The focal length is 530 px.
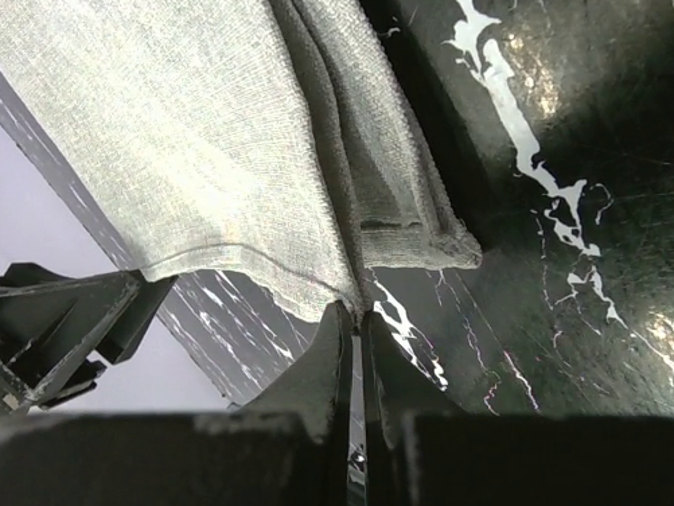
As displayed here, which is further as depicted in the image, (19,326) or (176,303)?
(176,303)

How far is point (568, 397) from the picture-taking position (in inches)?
5.84

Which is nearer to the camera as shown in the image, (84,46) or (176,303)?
(84,46)

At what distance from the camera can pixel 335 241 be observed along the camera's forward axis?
0.150m

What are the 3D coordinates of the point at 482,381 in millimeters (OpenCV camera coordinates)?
(50, 44, 179)

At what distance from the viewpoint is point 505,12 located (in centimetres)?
9.1

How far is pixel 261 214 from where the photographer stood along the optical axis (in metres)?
0.206

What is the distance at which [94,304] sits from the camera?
30.4cm

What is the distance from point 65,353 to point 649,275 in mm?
302

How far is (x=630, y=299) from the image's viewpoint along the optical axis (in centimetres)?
11.0

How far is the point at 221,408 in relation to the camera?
77.6cm

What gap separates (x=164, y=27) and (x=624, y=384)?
0.568 feet

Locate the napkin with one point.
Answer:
(158,101)

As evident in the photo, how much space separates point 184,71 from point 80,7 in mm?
66

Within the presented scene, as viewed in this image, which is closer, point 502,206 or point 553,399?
point 502,206

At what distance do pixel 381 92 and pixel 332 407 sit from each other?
0.232 ft

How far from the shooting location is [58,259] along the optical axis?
0.673 meters

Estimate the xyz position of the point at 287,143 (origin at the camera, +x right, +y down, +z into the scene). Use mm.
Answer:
(-15, -32, 157)
